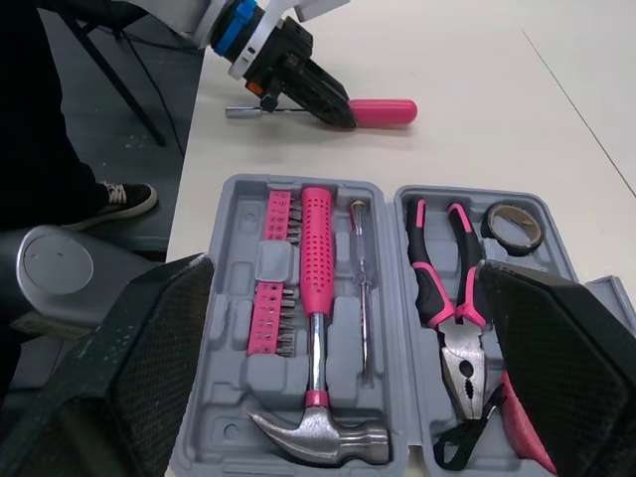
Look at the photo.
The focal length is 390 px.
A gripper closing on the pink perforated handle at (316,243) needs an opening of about 2.1 centimeters.
